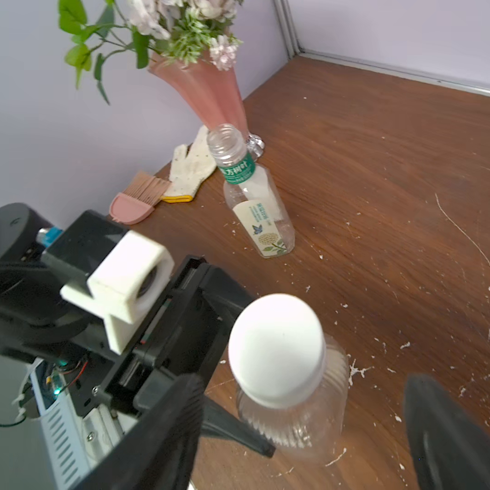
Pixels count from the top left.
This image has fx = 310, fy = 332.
Do the gripper's fingertips sit more than 24cm away from the labelled bottle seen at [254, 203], measured in a straight line? True or false?
true

For the small round white plastic cap seen at [276, 341] to reach the labelled bottle, which depth direction relative to the camera is needed: farther or closer?
farther

Vertically in the frame, which direction is the small round white plastic cap seen at [276, 341] from the labelled bottle: down or up?
down

